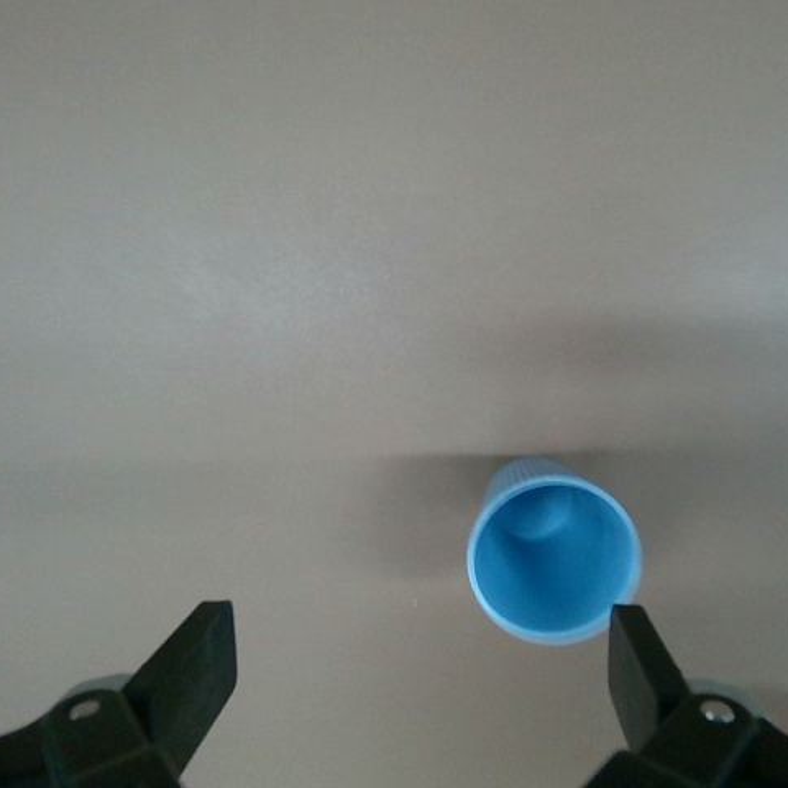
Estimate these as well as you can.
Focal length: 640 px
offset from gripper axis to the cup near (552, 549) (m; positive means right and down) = [0.064, 0.044]
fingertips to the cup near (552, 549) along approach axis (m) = 0.211
